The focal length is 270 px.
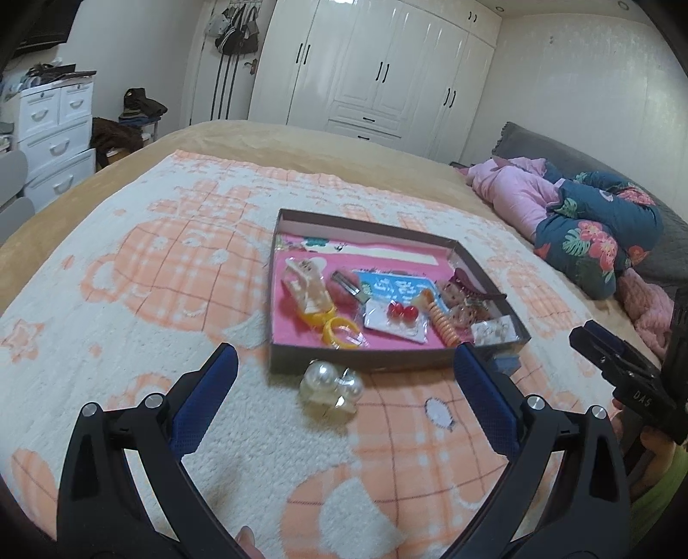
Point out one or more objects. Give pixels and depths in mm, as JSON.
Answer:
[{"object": "card", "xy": [402, 312], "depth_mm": 276}, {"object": "cream hair clip", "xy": [308, 285], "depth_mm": 234}, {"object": "shallow brown box", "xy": [369, 366], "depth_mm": 210}]

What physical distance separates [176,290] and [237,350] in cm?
9.8

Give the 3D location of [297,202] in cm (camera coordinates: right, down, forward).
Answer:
(-8.5, -13.0, 46.8)

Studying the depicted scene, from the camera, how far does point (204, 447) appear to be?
0.128 metres

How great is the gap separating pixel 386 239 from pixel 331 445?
314 mm

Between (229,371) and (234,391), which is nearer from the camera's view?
(229,371)

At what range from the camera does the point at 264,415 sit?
0.535 feet

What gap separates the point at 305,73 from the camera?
199.2 centimetres

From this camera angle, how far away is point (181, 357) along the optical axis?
177mm

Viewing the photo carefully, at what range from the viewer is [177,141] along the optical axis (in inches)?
27.41

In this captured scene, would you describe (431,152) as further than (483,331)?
Yes

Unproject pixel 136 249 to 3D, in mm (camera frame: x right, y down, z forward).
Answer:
(-256, -30, 253)

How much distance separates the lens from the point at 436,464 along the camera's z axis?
0.511ft

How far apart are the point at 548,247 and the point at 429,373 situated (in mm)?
724

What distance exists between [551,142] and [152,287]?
2345 mm

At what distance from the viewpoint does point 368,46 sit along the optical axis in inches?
73.37

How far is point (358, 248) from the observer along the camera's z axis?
1.272 feet

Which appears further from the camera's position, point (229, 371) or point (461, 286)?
point (461, 286)
